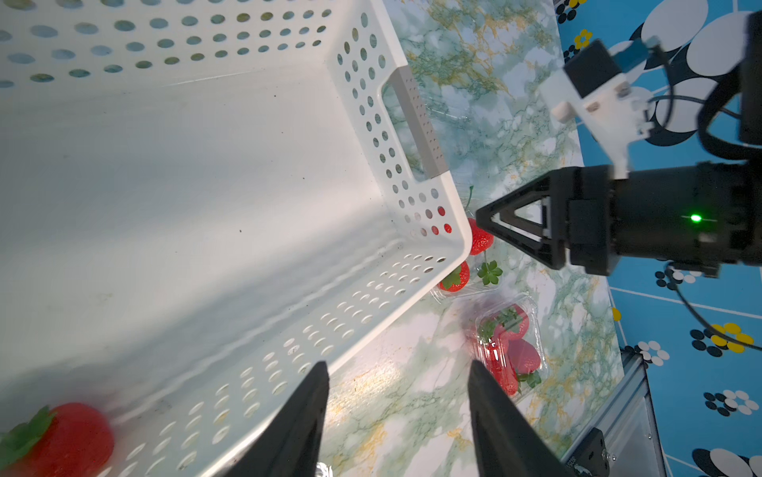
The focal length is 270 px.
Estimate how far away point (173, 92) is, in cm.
19.0
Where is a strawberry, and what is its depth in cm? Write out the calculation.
Position in the image: (458, 279)
Endpoints: (445, 290), (468, 268)
Apparent size = sqrt((468 - 445)^2 + (290 - 268)^2) = 32 px
Actual size: about 3.3 cm
Distance from the camera = focal length * actual size / apparent size = 270 * 3.3 / 32 = 27.8 cm
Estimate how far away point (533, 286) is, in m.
0.39
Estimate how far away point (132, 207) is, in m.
0.17
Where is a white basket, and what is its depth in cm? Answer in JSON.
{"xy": [218, 242], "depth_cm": 19.7}
